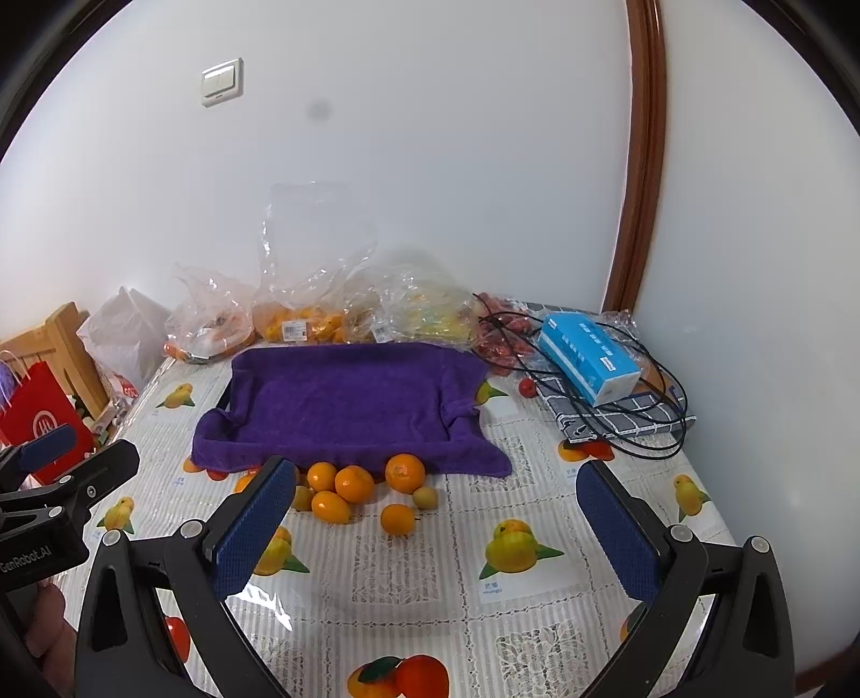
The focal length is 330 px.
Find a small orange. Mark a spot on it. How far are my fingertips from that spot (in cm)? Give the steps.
Where the fingertips would meet: pixel (439, 456), depth: about 12.9 cm
Small orange: pixel (404, 471), depth: about 32.1 cm
Ahead = object depth - fingertip depth = 32.1 - 12.9 = 19.2 cm
Right of the fingertips: about -3.4 cm
Down from the fingertips: about 7.0 cm
Distance = sqrt(ahead^2 + right^2 + down^2) = sqrt(19.2^2 + (-3.4)^2 + 7.0^2) = 20.7 cm
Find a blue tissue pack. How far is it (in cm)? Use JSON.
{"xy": [595, 364], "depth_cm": 41.1}
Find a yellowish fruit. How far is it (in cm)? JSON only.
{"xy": [425, 497], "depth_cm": 31.2}
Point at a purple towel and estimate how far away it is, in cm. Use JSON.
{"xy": [336, 403], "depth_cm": 43.8}
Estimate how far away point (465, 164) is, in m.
0.493
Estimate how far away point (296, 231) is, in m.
0.415
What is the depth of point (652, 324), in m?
0.558
